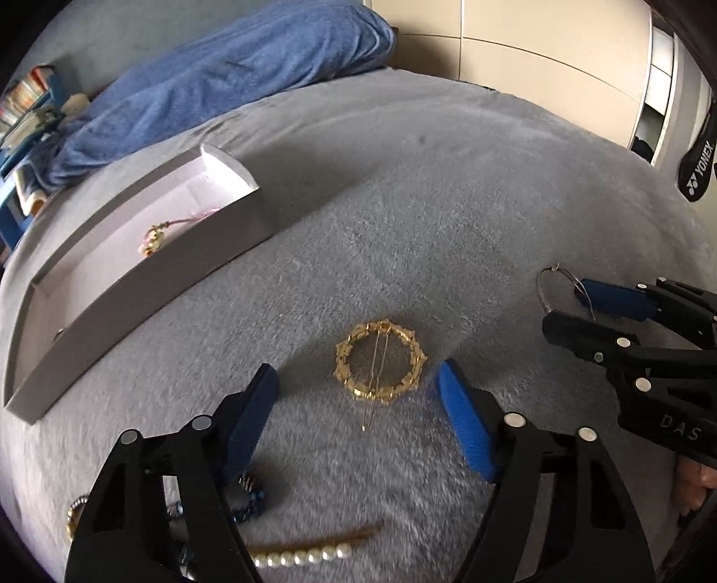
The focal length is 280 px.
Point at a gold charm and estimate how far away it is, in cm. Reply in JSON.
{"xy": [372, 391], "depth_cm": 11.1}
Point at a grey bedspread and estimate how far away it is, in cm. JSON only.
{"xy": [421, 199], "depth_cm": 19.5}
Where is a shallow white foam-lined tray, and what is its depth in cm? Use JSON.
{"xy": [202, 179], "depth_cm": 24.9}
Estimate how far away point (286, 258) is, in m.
0.164
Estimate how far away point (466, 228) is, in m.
0.172
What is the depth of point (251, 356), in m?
0.125
